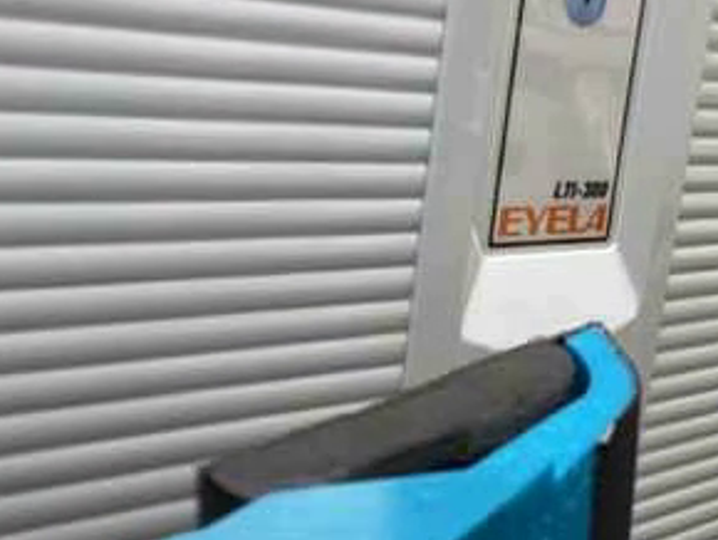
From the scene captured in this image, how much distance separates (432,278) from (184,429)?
5.9 centimetres

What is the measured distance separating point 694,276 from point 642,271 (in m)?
0.023

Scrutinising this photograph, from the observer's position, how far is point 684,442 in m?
0.298

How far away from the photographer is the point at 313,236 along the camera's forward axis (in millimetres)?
212

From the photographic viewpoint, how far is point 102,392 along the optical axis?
19.8 centimetres

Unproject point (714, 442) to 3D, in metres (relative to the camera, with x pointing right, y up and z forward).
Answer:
(0.099, -0.048, 0.306)

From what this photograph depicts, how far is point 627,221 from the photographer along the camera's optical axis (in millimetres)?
260

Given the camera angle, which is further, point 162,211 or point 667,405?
point 667,405

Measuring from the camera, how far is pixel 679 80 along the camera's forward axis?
256 millimetres

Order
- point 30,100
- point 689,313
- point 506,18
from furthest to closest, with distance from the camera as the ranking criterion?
1. point 689,313
2. point 506,18
3. point 30,100

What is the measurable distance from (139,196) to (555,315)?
0.106m

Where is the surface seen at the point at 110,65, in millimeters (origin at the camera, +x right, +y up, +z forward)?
(-40, 33, 183)

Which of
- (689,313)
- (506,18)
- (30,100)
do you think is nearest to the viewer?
(30,100)

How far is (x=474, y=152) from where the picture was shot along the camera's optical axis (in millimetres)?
229

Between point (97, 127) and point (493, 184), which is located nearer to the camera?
point (97, 127)

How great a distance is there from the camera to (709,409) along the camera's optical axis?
0.989 ft

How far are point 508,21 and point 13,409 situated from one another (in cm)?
12.0

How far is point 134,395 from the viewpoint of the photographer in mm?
201

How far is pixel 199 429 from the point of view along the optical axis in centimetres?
21.0

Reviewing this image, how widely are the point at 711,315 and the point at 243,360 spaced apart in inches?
5.50

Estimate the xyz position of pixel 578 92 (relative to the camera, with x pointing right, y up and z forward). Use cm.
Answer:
(4.8, 3.9, 24.3)

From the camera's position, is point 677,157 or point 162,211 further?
point 677,157

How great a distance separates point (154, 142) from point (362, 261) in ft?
0.164
